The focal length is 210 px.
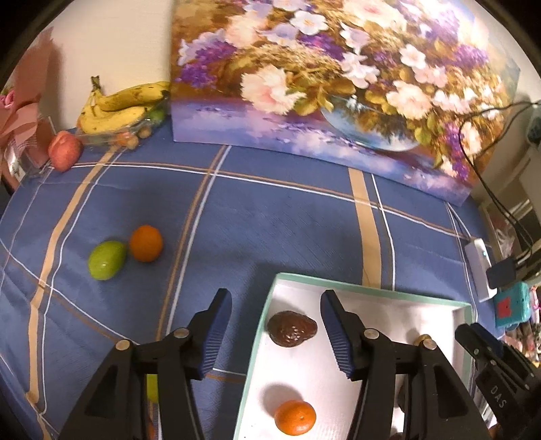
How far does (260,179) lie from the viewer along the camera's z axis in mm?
266

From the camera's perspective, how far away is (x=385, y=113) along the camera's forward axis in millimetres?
229

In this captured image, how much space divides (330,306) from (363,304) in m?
0.129

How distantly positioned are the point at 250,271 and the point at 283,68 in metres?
0.257

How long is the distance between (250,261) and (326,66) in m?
0.262

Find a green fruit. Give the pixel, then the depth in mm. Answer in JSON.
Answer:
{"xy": [151, 388], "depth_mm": 129}

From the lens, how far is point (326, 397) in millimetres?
153

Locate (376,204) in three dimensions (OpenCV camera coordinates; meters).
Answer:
(0.150, -0.049, 0.273)

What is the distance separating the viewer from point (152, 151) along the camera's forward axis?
0.276 meters

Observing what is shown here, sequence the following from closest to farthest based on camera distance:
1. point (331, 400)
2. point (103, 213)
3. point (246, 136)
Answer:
point (331, 400) → point (103, 213) → point (246, 136)

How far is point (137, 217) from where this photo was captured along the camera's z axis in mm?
217

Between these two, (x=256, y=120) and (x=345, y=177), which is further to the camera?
(x=345, y=177)

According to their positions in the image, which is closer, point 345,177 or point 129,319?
point 129,319

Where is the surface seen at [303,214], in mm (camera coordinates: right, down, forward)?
(36, -29, 246)

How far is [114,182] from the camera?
237 millimetres

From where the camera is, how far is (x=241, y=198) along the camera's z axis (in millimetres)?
247

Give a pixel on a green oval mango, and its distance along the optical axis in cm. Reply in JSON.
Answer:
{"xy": [106, 260], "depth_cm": 16.4}

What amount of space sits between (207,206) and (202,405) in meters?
0.216

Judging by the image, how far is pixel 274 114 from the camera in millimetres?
257
